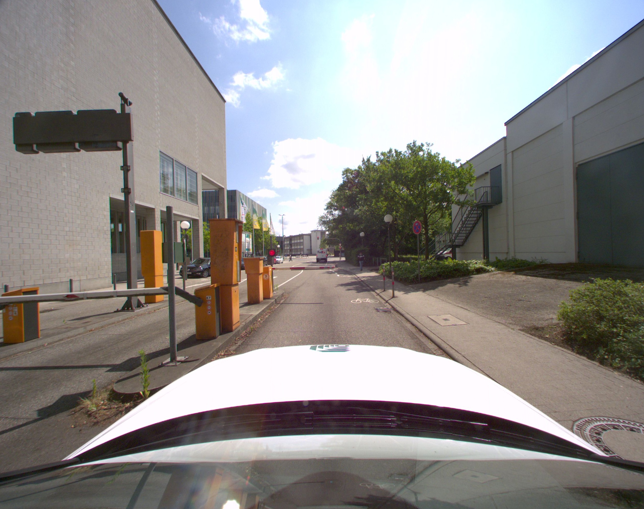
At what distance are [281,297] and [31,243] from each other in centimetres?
1025

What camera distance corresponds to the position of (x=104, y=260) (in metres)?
12.7

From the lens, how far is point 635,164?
8095 mm

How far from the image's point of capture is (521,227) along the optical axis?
13.1 m

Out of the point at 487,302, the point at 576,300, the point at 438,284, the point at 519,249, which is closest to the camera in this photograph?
the point at 576,300

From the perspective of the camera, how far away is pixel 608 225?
8.95 metres

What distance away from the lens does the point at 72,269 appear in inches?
439

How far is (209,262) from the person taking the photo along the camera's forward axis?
4379 mm

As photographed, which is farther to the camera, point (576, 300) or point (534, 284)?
point (534, 284)

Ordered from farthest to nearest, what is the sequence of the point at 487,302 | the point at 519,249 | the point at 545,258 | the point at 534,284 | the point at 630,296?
the point at 519,249
the point at 545,258
the point at 534,284
the point at 487,302
the point at 630,296

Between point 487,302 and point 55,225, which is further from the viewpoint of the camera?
point 55,225

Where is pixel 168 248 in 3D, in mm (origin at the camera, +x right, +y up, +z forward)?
(-2113, 80, 3368)

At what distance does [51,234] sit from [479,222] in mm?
23146

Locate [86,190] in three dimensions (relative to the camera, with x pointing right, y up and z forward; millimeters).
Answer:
(-11409, 3074, 11902)

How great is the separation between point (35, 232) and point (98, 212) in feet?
9.52

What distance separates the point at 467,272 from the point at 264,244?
5243cm

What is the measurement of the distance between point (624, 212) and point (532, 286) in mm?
5329

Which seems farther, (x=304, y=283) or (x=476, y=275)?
(x=304, y=283)

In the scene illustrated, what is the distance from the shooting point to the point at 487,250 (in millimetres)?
14804

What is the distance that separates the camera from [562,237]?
10.8 metres

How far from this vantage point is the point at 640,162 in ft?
26.1

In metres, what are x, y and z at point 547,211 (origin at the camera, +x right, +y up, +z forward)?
(10.95, 2.07, 11.52)

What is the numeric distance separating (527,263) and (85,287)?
67.2ft
